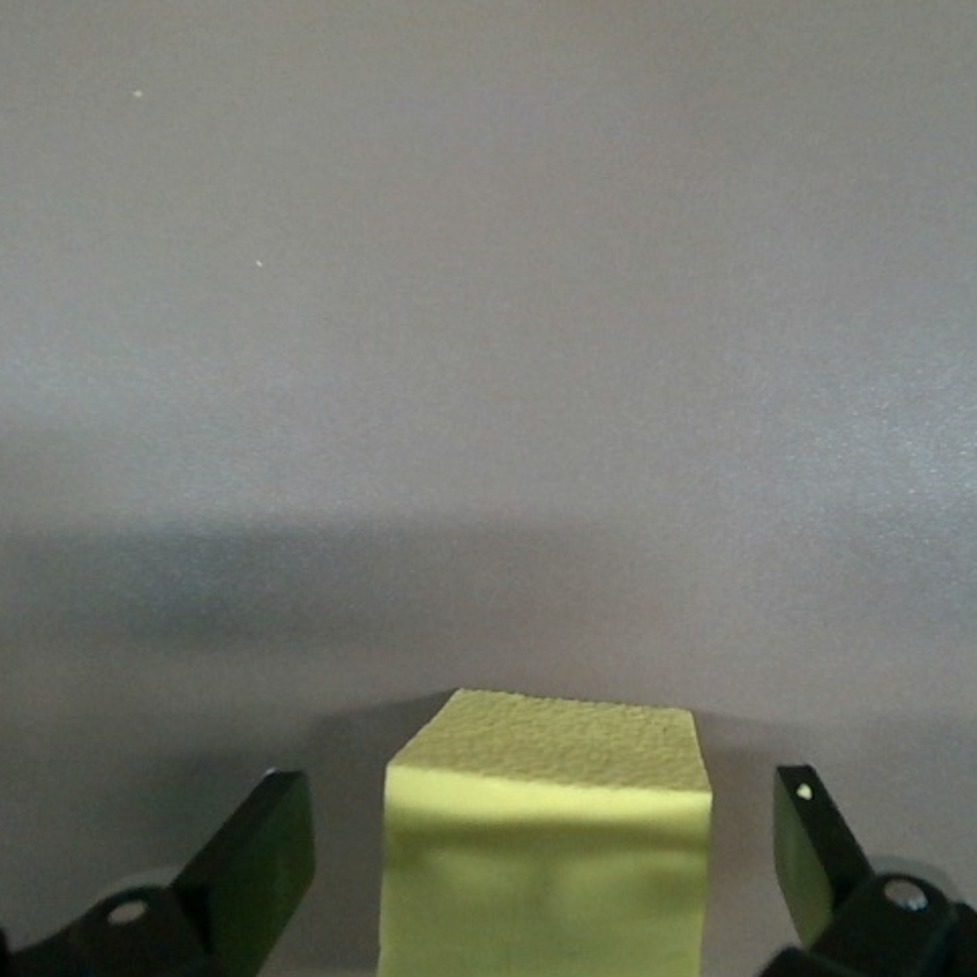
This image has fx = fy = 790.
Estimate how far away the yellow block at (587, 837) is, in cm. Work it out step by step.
Actual size ≈ 5.9 cm
Edges: (385, 832), (707, 841)
Apparent size = √((707 − 385)² + (841 − 832)²) = 322 px
Depth = focal length × actual size ÷ apparent size = 790 × 5.9 ÷ 322 = 14.5 cm
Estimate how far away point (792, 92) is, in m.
0.202
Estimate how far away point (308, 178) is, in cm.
20.8
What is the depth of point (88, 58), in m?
0.211
